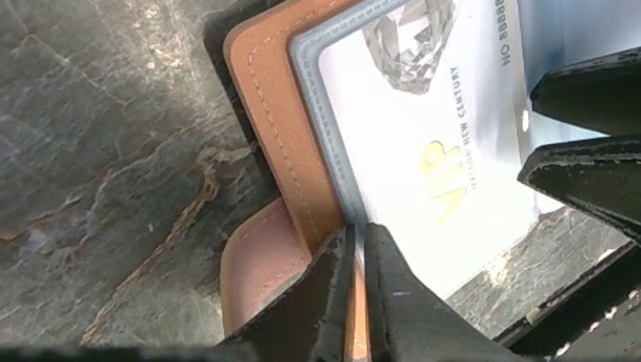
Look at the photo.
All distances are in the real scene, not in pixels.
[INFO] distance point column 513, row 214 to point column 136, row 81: 12 cm
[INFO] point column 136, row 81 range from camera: 11 cm
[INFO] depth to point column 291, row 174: 13 cm
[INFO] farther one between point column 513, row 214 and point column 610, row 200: point column 513, row 214
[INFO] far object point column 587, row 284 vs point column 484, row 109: point column 587, row 284
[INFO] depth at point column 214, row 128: 13 cm
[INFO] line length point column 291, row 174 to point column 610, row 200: 8 cm
